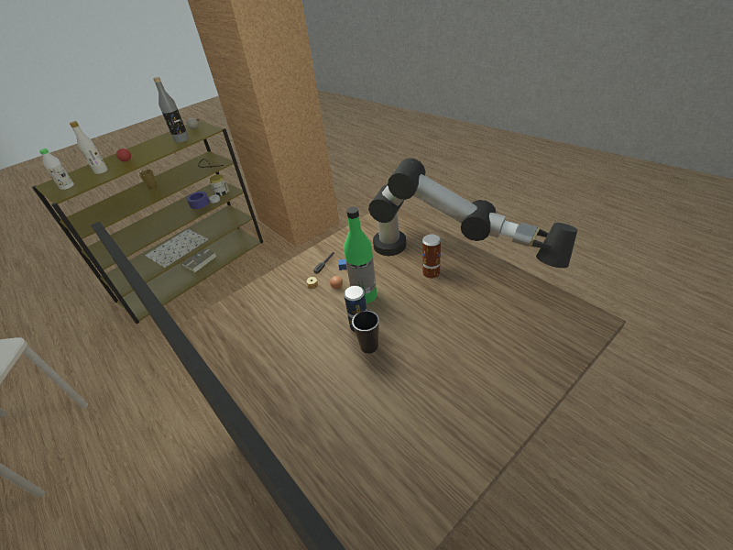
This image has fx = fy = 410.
depth to the can at (354, 302) ... 3.4 feet
the cup at (559, 246) depth from viewpoint ... 3.6 feet
the surface at (295, 369) distance from the bottle at (359, 257) ... 1.1 feet
